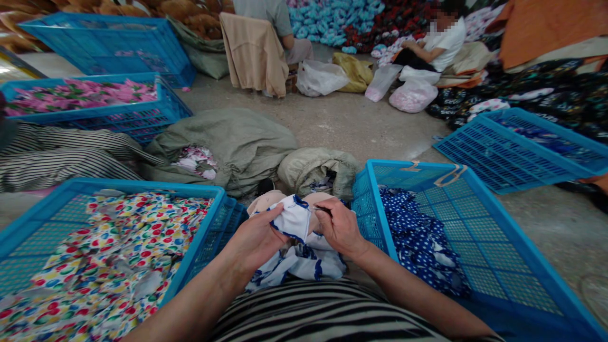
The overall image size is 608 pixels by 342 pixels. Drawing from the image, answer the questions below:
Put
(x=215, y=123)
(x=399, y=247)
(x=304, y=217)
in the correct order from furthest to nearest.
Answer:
(x=215, y=123)
(x=399, y=247)
(x=304, y=217)

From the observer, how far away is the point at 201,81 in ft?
5.209

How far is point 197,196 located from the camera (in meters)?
0.592

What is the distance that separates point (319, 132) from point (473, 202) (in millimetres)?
1122

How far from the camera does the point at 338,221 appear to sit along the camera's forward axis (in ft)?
0.760

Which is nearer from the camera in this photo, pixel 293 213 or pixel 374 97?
pixel 293 213

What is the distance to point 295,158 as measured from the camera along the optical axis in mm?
808

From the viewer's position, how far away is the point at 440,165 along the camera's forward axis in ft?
2.229

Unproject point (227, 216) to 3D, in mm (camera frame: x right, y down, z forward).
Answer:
(-320, 230, 584)

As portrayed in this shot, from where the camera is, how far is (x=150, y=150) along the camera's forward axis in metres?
0.840

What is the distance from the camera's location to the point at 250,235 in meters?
0.201

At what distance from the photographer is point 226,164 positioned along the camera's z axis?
787mm

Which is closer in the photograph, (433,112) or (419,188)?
(419,188)

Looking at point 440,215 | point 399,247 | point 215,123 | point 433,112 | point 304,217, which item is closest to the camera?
point 304,217

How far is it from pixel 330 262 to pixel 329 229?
0.129 m

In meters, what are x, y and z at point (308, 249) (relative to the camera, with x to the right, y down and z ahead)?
(0.000, 0.216, 0.315)

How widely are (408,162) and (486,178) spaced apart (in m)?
1.134

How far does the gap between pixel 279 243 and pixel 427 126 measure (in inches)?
82.53

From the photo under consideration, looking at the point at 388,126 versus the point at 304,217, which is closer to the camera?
the point at 304,217

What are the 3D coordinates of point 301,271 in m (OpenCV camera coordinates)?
(-0.012, 0.225, 0.254)

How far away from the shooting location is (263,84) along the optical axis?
4.409ft

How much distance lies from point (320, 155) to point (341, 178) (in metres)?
0.208

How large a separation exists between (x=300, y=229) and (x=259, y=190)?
2.393 feet
